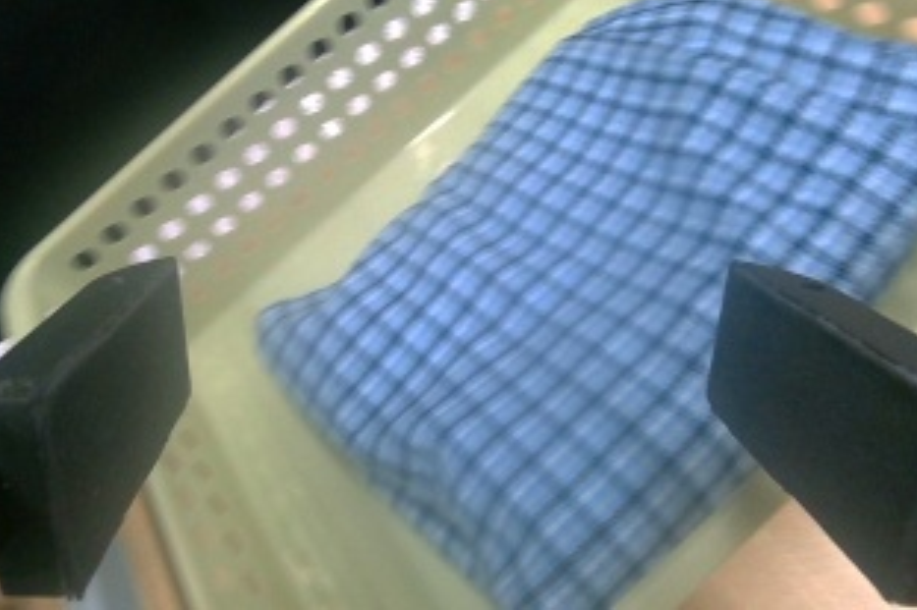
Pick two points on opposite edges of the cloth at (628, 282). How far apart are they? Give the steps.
Real size ≈ 19.8 cm
Endpoints: (393, 499), (890, 43)
Size in pixels = √((890 - 393)² + (499 - 43)²) = 674 px
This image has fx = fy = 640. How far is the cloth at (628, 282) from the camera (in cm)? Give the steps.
Depth = focal length · real size / size in pixels = 640 · 19.8 / 674 = 18.8 cm
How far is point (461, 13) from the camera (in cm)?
27.1
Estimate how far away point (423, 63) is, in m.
0.28
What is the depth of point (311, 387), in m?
0.21
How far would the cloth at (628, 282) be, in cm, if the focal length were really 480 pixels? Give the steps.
Depth = focal length · real size / size in pixels = 480 · 19.8 / 674 = 14.1 cm
